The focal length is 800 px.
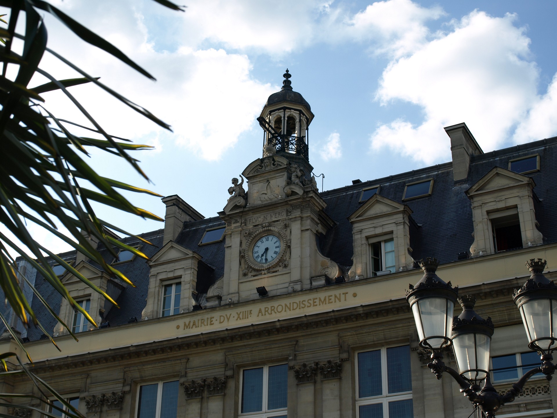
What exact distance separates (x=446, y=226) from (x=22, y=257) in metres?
17.8

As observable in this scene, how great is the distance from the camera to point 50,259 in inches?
1465

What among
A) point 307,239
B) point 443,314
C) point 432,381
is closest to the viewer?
point 443,314

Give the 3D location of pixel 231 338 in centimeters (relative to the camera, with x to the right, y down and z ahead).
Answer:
(-151, 412, 2548)

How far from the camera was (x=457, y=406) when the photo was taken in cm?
2158

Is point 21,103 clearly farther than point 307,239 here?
No

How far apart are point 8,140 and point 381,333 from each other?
16923 mm

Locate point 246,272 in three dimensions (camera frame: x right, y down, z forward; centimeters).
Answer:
(-109, 213, 2692)

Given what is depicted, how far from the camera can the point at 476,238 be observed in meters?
24.1

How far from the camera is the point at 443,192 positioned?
91.0 ft

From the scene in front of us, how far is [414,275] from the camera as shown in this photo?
23.7m

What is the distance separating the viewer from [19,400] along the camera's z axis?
28219 mm

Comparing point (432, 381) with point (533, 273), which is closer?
point (533, 273)

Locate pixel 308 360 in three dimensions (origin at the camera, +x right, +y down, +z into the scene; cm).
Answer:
(91, 457, 2414)

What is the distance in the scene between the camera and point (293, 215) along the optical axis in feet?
88.8

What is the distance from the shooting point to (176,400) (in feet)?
85.0

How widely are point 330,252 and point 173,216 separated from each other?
8353mm

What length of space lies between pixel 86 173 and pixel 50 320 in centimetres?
2467

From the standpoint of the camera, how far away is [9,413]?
2842 cm

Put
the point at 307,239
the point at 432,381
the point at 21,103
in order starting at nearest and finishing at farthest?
the point at 21,103 → the point at 432,381 → the point at 307,239

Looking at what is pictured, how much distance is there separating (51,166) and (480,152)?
77.4 ft

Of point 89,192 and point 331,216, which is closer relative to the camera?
point 89,192

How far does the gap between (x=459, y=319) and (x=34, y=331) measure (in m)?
22.7
